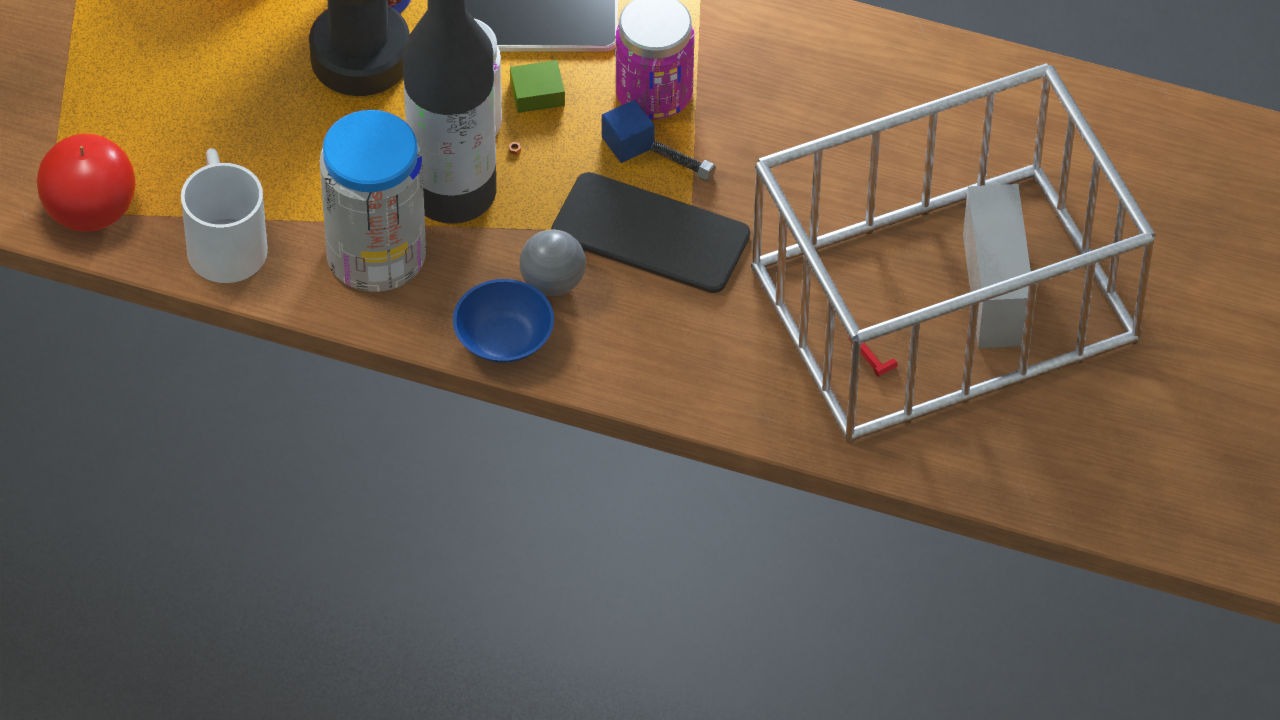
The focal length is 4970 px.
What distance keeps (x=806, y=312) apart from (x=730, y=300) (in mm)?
106

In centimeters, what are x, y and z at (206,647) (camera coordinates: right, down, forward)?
(-41.5, 27.5, 476.2)

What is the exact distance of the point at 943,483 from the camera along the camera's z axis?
13.571ft

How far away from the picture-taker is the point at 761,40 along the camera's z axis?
4.414 meters

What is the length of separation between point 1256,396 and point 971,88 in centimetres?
35.4

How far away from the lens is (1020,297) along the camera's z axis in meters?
4.165

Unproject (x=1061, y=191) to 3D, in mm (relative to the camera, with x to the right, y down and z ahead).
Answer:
(362, -145, 4270)

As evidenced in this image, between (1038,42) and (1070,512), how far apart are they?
1.184 m

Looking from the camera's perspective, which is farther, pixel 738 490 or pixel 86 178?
pixel 738 490

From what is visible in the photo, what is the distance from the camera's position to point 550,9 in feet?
14.509

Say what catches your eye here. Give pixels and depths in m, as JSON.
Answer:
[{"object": "block", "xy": [537, 86], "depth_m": 4.355}, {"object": "ball", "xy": [552, 262], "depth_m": 4.204}]

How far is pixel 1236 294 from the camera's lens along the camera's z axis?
425.4 cm

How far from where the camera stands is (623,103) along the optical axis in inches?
171.53

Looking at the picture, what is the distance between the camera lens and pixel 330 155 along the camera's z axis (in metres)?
4.140

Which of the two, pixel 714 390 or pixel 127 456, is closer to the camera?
pixel 714 390

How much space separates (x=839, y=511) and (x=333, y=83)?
0.784 m

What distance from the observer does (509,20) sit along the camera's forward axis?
4.414 meters
